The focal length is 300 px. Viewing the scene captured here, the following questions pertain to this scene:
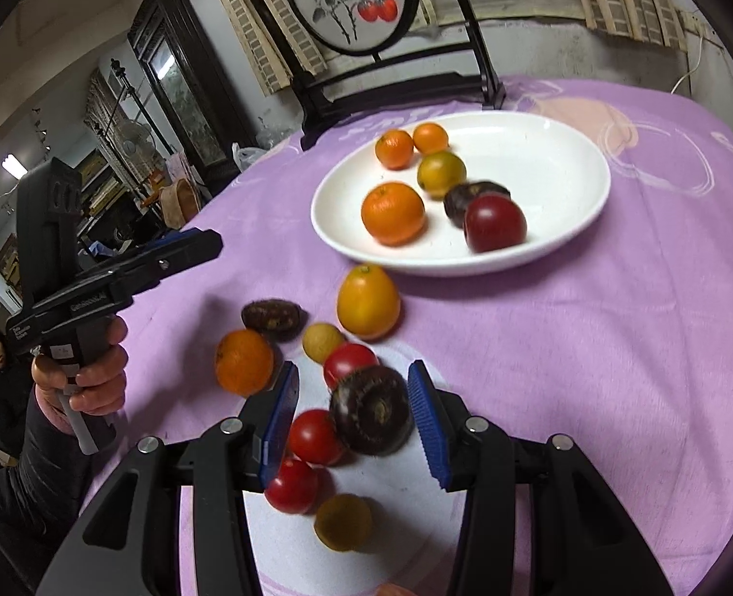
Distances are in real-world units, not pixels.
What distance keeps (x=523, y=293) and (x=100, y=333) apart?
283mm

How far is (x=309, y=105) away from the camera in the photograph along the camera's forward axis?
48.1 cm

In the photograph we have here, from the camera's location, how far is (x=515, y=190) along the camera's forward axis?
209 mm

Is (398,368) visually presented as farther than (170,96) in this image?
No

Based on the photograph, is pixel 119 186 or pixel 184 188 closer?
pixel 184 188

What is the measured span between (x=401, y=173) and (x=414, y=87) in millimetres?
235

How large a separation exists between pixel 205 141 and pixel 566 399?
6.174 feet

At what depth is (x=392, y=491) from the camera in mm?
118

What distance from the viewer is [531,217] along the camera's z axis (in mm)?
184

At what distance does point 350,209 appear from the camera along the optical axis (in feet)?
0.88

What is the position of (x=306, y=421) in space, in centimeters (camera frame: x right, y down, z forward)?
(-2.8, 5.9, 13.1)

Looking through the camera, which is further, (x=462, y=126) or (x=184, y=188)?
(x=184, y=188)

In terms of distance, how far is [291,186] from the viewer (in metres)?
0.38

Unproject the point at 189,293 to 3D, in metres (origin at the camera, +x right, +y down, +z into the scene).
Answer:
(-0.211, -0.005, 0.310)

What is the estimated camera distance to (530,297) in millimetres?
153

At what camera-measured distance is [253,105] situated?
1.29 meters

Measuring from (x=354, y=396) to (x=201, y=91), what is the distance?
64.94 inches
